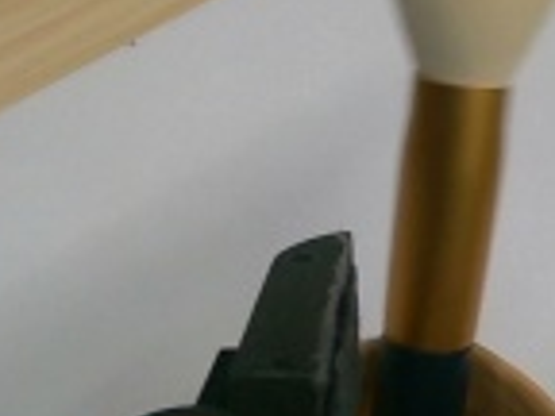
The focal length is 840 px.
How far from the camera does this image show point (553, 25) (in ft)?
1.095

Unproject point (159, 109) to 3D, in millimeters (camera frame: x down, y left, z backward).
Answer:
(-33, 39, -298)

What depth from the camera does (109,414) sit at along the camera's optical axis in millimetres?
232

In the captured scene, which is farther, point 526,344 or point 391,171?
point 391,171

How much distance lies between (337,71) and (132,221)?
0.096 meters

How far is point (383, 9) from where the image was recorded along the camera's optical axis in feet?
1.097

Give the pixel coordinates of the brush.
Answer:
[449,152]

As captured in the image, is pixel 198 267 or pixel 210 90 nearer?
pixel 198 267

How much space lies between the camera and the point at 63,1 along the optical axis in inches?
14.11

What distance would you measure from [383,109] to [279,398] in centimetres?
23.4

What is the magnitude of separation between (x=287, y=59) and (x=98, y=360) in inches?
5.25

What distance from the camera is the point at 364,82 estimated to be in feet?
1.016

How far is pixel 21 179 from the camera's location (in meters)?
0.279

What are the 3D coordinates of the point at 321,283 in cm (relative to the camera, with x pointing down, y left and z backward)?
(0.9, -0.5, -9.5)

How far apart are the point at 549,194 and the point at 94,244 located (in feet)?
0.492

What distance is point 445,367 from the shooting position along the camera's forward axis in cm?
12.7

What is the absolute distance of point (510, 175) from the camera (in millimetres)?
285
